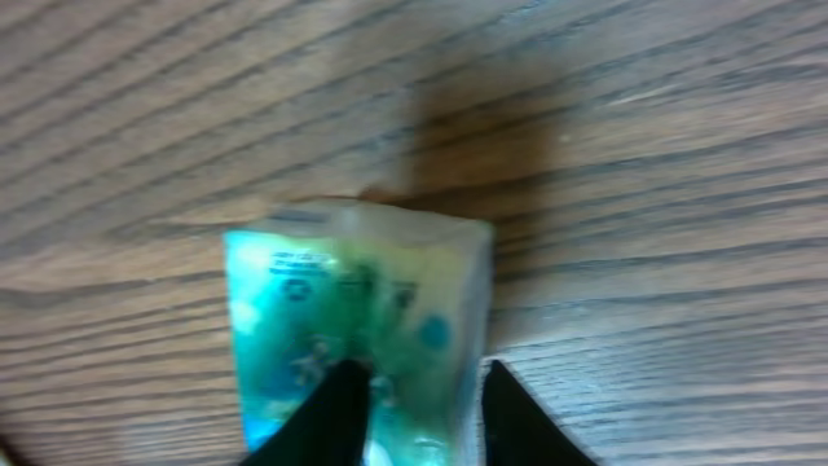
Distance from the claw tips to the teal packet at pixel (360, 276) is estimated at 0.03 metres.
